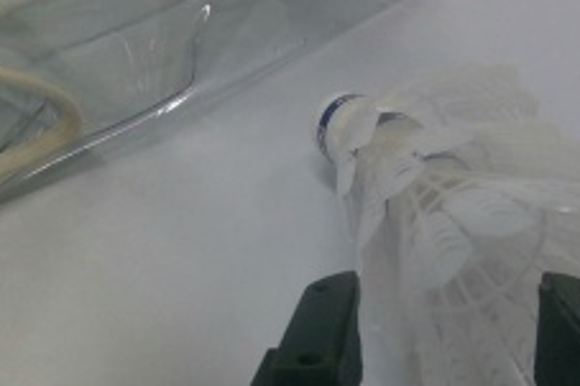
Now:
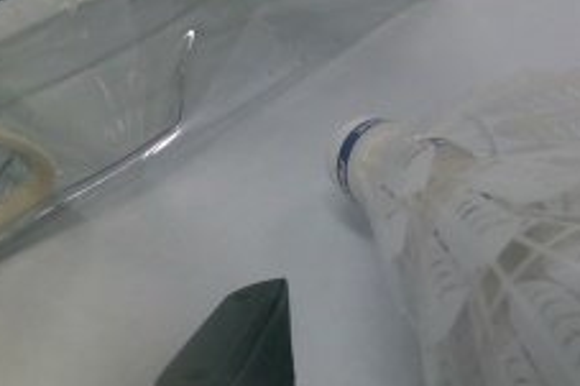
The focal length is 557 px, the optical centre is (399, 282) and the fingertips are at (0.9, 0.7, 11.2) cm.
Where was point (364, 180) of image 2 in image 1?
[338, 144]
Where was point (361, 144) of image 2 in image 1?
[338, 114]
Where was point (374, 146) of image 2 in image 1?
[348, 116]
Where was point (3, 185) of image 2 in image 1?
[35, 129]
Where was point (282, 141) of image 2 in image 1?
[277, 109]
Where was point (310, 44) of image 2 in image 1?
[312, 26]
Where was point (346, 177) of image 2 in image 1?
[324, 140]
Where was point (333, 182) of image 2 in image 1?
[314, 145]
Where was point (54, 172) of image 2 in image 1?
[81, 121]
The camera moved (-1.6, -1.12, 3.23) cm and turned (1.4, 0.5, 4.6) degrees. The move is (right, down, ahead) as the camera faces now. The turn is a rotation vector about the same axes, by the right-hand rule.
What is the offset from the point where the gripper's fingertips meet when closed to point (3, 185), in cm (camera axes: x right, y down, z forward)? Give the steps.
Same point in image 1: (35, 129)
Lens distortion: small, but the shift is too small to rely on once the turn is undone
Estimated depth ~ 19.9 cm
Right of the camera ~ -14.3 cm
Down from the camera ~ -3.5 cm
From the fingertips = (right, down, depth) - fingertips = (-14.3, -3.5, 19.9) - (0.9, 0.7, 11.2) = (-15.2, -4.2, 8.7) cm
Between the fingers? no
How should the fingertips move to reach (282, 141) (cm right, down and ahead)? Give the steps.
Same point in image 1: (277, 109)
Lens distortion: small
Corrected for the turn = (277, 109) rotated by (-1.4, -0.5, -4.6) degrees = (260, 134)
Parallax in x = 260 - 282 = -22 px
Pixels from centre = 260 - 399 = -139 px
Depth = (focal length * move right - pixels from centre * move ahead) / parallax = (557 * (-1.6) - (-139) * 3.23) / (-22) = (-891.2 - (-448.97)) / (-22) = -442.23 / (-22) = 20.1 cm
Right of the camera = (x - centre x) * depth / focal length = (282 - 399) * 20.1 / 557 = -4.2 cm
Down from the camera = (y - centre y) * depth / focal length = (141 - 282) * 20.1 / 557 = -5.1 cm
From the fingertips = (right, down, depth) - fingertips = (-4.2, -5.1, 20.1) - (0.9, 0.7, 11.2) = (-5.1, -5.8, 8.9) cm
Between the fingers? no
